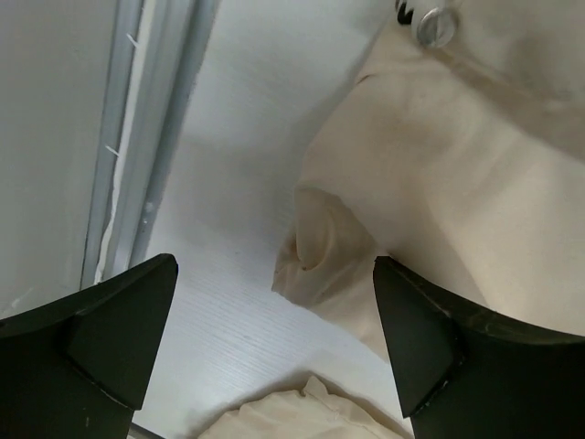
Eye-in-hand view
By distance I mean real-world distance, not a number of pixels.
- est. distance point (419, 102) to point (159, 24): 0.111 m
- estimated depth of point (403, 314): 0.112 m
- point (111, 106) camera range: 0.207 m
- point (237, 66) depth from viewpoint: 0.136 m
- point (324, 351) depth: 0.216 m
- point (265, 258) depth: 0.186 m
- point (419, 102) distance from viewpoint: 0.124 m
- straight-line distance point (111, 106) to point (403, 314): 0.193 m
